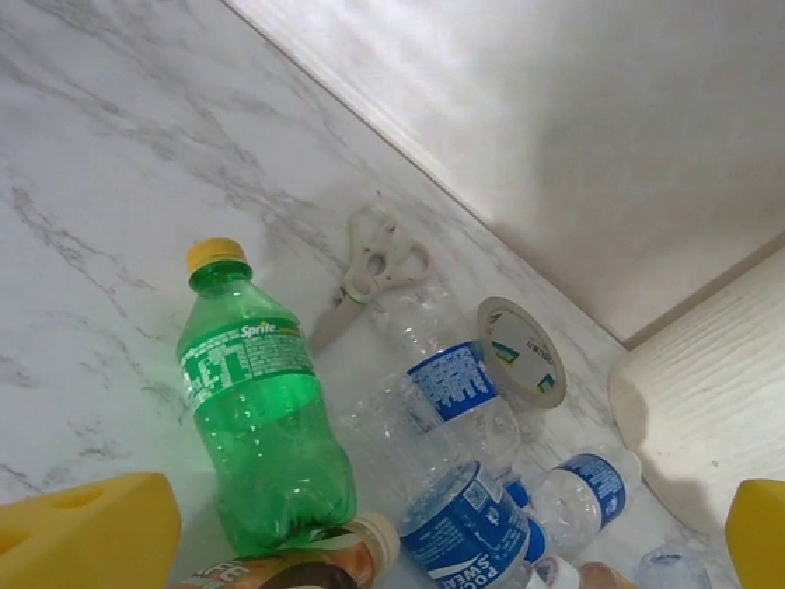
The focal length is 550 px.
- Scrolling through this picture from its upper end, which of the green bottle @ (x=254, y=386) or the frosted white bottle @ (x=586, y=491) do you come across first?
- The green bottle.
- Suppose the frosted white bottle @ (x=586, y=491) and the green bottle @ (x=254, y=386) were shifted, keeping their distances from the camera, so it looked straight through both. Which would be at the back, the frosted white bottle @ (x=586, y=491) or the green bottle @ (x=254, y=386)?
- The frosted white bottle.
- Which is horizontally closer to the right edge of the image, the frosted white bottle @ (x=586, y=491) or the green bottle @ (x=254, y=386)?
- The frosted white bottle.
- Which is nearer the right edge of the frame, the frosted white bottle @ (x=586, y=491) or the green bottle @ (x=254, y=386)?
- The frosted white bottle.
